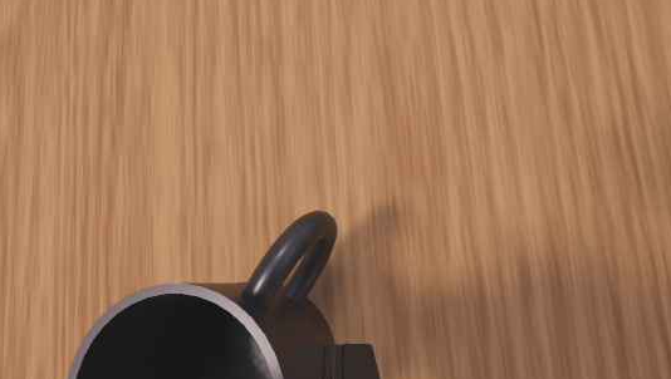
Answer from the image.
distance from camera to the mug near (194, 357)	7.5 inches.
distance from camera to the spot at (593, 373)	6.5 inches.
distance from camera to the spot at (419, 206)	7.5 inches.
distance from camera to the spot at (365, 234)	7.6 inches.
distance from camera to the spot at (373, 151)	7.9 inches.
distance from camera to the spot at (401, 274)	7.3 inches.
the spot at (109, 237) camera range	8.5 inches.
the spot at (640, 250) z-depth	6.8 inches.
